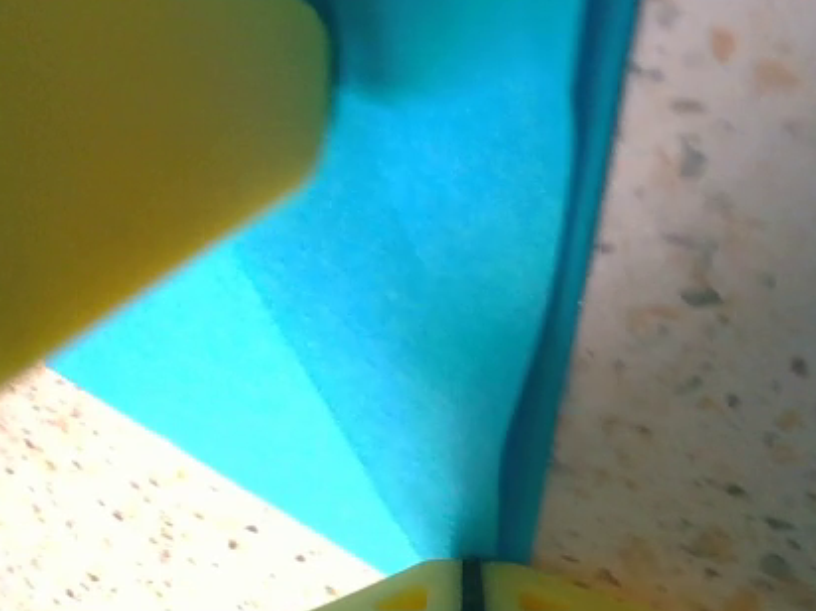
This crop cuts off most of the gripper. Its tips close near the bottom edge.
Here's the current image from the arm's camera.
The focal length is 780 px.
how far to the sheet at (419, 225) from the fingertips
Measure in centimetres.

4.6 centimetres.

